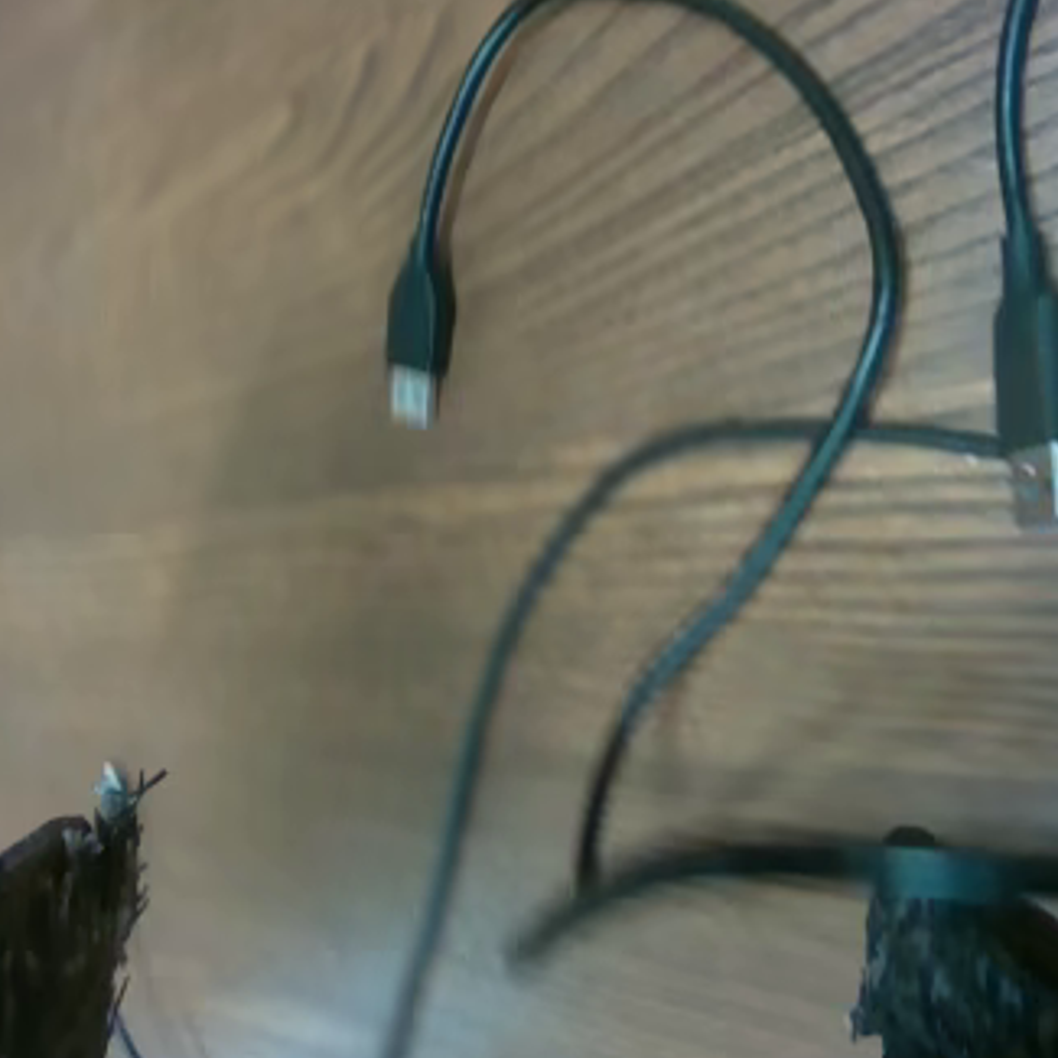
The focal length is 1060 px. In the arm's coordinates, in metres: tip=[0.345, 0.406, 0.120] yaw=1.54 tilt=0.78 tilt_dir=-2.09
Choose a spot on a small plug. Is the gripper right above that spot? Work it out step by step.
Small plug: pixel (421, 301)
Where the gripper would land: (985, 633)
Offset right in the image ≈ -0.141 m
Offset up in the image ≈ 0.068 m
Image right, in the arm's axes = (cos(yaw), sin(yaw)) = (cos(1.54), sin(1.54)) = (0.031, 1.000)
Image up, in the arm's axes = (-sin(yaw), cos(yaw)) = (-1.000, 0.031)
Move = offset right × image right + offset up × image up = -0.141 × (0.031, 1.000) + 0.068 × (-1.000, 0.031) = (-0.072, -0.139) m
New position = tip + move = (0.345, 0.406) + (-0.072, -0.139) = (0.273, 0.267) m
Length of the move = √((-0.072)² + (-0.139)²) = 0.157 m
Lined up (within 0.02 m)? 0.157 ≥ 0.02, so no
